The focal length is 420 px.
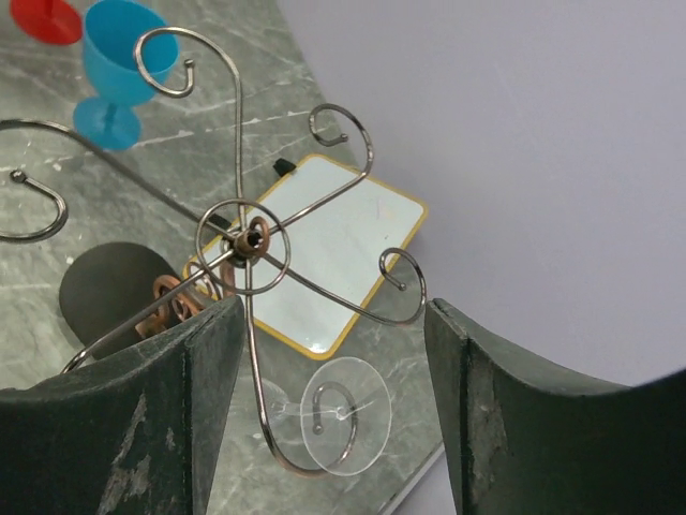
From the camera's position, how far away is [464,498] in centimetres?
9.9

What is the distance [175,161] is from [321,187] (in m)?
0.203

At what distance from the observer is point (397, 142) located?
697mm

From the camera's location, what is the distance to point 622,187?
1.609 feet

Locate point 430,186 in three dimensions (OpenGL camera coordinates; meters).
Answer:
(0.128, 0.110, -0.683)

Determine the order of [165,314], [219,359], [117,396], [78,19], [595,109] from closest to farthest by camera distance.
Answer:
[117,396], [219,359], [165,314], [595,109], [78,19]

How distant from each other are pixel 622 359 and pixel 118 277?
63.8 cm

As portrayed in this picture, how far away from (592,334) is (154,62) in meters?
0.643

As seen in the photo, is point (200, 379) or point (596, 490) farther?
point (200, 379)

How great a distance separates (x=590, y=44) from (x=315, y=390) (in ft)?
1.585

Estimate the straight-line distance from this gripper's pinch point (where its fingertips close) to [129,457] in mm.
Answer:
87

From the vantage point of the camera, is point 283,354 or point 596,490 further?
point 283,354

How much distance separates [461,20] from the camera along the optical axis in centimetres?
55.6

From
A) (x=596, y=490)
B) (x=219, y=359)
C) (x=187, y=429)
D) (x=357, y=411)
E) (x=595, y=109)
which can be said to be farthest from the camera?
(x=595, y=109)

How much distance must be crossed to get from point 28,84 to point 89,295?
0.865 feet

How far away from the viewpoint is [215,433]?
0.387ft

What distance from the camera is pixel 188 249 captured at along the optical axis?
54.3 centimetres

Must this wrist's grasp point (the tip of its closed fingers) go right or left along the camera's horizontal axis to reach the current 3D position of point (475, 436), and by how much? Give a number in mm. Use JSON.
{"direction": "right", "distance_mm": 29}

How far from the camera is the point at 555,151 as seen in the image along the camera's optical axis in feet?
1.741

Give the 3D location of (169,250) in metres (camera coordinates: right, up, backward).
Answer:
(-0.228, 0.005, -0.529)

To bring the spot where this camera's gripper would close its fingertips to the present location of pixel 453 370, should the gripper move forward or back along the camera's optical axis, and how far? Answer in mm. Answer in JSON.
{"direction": "back", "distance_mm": 46}

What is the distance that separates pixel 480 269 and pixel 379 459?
327 mm

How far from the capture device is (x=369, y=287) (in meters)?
0.524

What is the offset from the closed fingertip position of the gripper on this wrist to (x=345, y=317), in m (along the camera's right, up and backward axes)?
(-0.003, -0.056, -0.343)

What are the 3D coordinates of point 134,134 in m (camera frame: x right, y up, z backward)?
(-0.280, 0.155, -0.541)

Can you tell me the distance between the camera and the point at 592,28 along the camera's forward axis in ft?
1.506

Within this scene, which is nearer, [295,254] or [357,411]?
[357,411]
